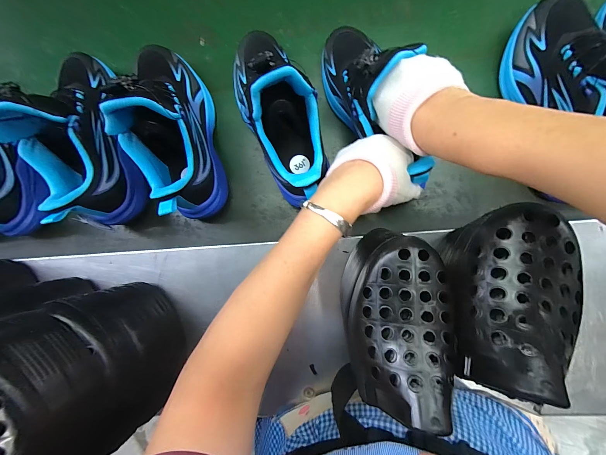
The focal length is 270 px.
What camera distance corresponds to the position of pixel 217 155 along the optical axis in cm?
39.9

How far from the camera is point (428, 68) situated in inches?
9.70

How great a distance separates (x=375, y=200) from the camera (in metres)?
0.242

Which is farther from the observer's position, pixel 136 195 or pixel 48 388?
pixel 136 195

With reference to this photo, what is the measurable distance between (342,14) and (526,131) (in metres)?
0.367

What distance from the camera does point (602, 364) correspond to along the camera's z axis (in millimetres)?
328

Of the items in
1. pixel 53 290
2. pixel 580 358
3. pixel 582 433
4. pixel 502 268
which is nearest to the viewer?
pixel 502 268

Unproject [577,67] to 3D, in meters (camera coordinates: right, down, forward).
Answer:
(0.289, -0.168, 0.280)

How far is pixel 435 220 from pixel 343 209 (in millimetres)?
210

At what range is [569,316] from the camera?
0.192 metres

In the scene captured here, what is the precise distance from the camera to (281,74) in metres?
0.253

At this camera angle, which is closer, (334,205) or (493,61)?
(334,205)

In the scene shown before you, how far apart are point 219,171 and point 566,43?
1.469ft

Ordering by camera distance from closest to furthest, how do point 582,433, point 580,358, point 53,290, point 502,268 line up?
point 502,268 < point 580,358 < point 53,290 < point 582,433

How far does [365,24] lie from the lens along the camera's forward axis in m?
0.405

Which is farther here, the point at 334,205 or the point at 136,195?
the point at 136,195

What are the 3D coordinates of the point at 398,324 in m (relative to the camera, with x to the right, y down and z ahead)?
(0.078, 0.080, 0.218)

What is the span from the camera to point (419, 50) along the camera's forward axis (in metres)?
0.251

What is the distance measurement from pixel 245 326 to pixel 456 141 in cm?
22.0

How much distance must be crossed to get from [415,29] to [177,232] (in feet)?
1.558

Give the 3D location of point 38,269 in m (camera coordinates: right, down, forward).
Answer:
(-0.408, 0.065, 0.409)

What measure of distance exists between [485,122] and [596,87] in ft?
0.574

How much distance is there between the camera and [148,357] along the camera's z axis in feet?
1.013
